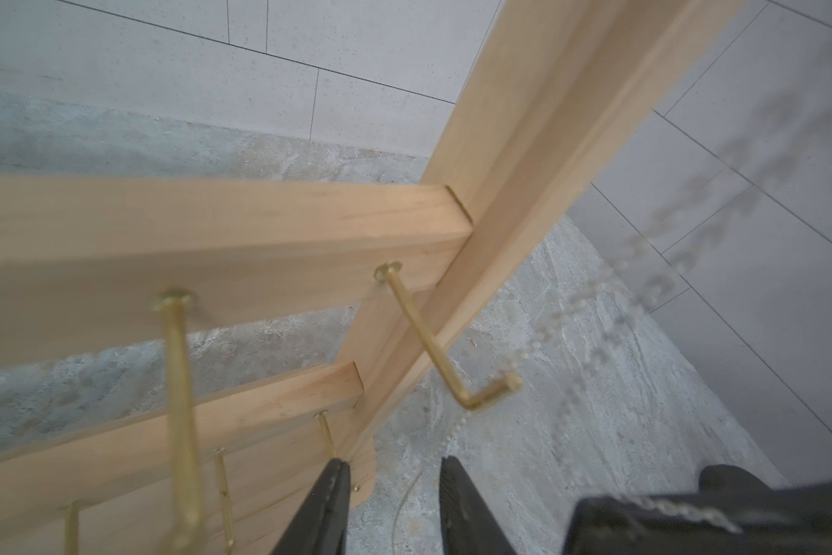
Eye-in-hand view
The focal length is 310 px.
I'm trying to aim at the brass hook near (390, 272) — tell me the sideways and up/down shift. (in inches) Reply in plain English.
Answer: 0.0 inches to the left and 2.3 inches up.
